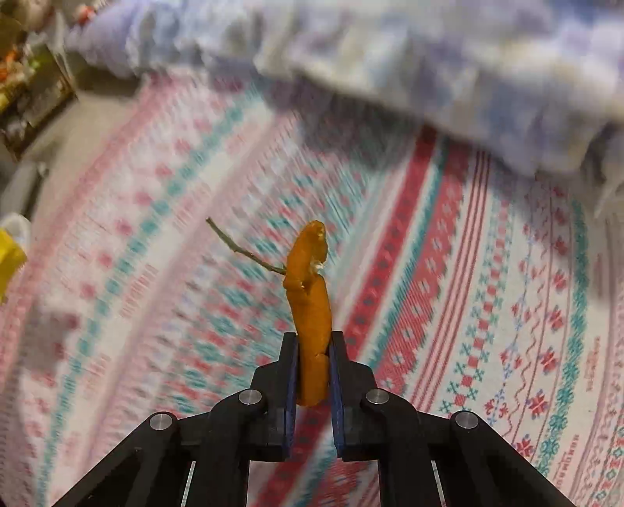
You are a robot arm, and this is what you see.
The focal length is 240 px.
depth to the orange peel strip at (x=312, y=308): 0.107 m
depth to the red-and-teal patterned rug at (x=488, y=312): 0.148 m
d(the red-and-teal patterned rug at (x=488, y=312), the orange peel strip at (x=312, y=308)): 0.117 m
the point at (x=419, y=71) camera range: 0.137 m
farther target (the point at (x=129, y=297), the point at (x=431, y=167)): the point at (x=431, y=167)
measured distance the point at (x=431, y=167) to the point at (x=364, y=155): 0.052 m
